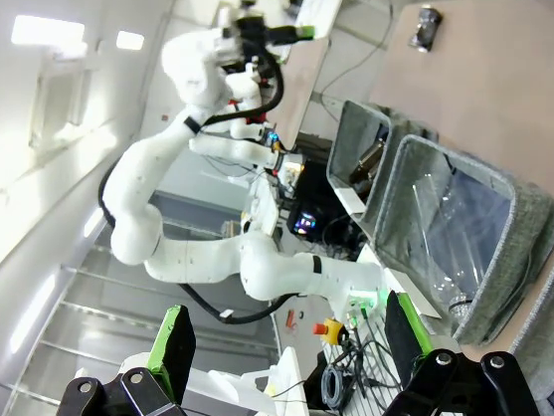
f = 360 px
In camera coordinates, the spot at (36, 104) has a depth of 2.11 m.
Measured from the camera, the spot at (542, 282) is 0.36 m away.
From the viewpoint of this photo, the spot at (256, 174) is 2.61 m away.
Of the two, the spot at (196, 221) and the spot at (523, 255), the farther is the spot at (196, 221).
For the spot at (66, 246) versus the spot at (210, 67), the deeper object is the spot at (66, 246).
